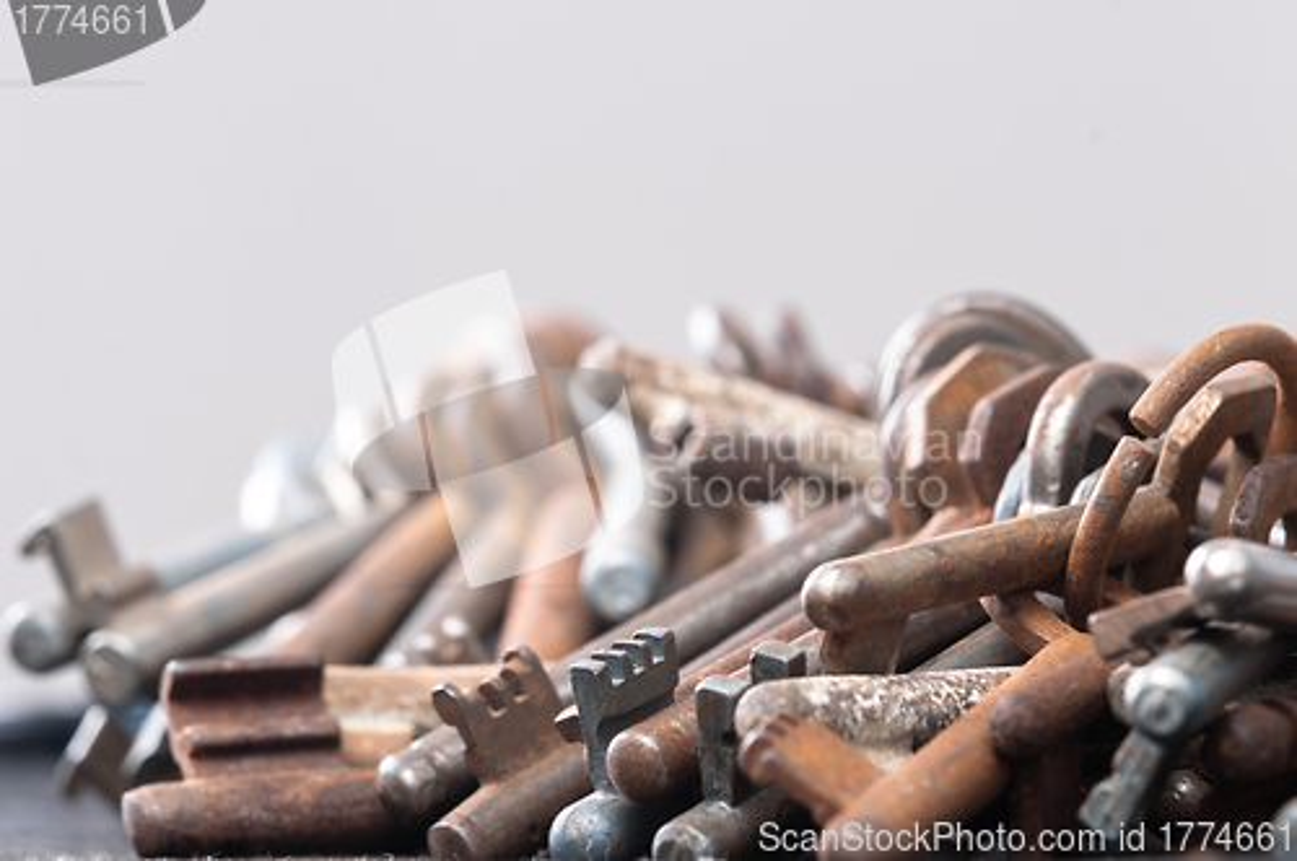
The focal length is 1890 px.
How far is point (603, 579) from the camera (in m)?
0.257
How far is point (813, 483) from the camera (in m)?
0.254
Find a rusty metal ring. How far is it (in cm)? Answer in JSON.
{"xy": [1103, 527], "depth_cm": 16.3}
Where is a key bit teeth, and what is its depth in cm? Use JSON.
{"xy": [504, 717], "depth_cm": 18.5}
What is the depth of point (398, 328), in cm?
22.3
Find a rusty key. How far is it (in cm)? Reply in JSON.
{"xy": [686, 621], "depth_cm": 20.5}
